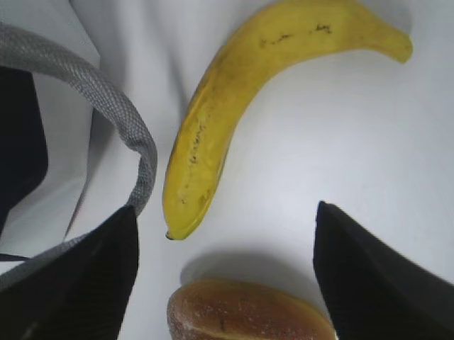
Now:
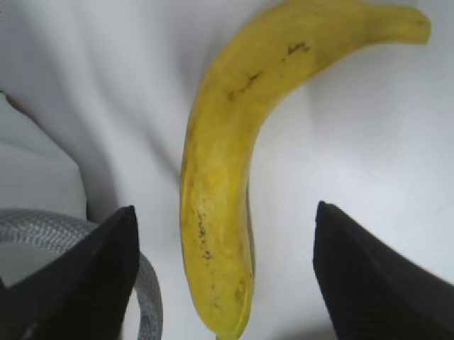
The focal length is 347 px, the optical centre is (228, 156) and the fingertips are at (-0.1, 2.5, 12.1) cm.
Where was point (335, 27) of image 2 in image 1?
[353, 25]
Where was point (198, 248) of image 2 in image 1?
[188, 152]
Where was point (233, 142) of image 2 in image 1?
[248, 80]
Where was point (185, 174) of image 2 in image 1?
[202, 90]
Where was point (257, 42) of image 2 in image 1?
[297, 12]
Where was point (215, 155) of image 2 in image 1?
[231, 84]
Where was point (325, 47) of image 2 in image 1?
[341, 36]
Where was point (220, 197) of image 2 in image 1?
[222, 119]
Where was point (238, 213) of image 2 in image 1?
[229, 137]
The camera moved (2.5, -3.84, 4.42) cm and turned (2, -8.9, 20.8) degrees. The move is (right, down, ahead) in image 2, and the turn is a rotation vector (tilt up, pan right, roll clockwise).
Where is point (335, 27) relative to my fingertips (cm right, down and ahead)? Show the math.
Same point in image 1: (353, 25)
Lens distortion: small
Corrected for the turn = (353, 25) rotated by (-2, 8.9, -20.8) degrees = (357, -16)
Parallax in y = -16 - 27 = -43 px
Pixels from centre = -16 - 156 = -172 px
Depth = (focal length * move down - pixels from centre * move ahead) / parallax = (347 * (-3.84) - (-172) * 4.42) / (-43) = (-1332.48 - (-760.24)) / (-43) = -572.24 / (-43) = 13.3 cm
Right of the camera = (x - centre x) * depth / focal length = (335 - 228) * 13.3 / 347 = 4.1 cm
Down from the camera = (y - centre y) * depth / focal length = (27 - 156) * 13.3 / 347 = -4.9 cm
From the fingertips = (right, down, depth) - fingertips = (4.1, -4.9, 13.3) - (-0.1, 2.5, 12.1) = (4.2, -7.4, 1.2) cm
Between the fingers? no
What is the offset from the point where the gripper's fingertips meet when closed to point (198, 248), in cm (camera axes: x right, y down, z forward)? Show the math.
Same point in image 1: (188, 152)
Lens distortion: small
Corrected for the turn = (188, 152) rotated by (-2, 8.9, -20.8) degrees = (244, 169)
Parallax in y = 169 - 248 = -79 px
Pixels from centre = 169 - 156 = 13 px
Depth = (focal length * move down - pixels from centre * move ahead) / parallax = (347 * (-3.84) - 13 * 4.42) / (-79) = (-1332.48 - 57.46) / (-79) = -1389.94 / (-79) = 17.6 cm
Right of the camera = (x - centre x) * depth / focal length = (198 - 228) * 17.6 / 347 = -1.5 cm
Down from the camera = (y - centre y) * depth / focal length = (248 - 156) * 17.6 / 347 = 4.7 cm
From the fingertips = (right, down, depth) - fingertips = (-1.5, 4.7, 17.6) - (-0.1, 2.5, 12.1) = (-1.4, 2.2, 5.5) cm
Between the fingers? no
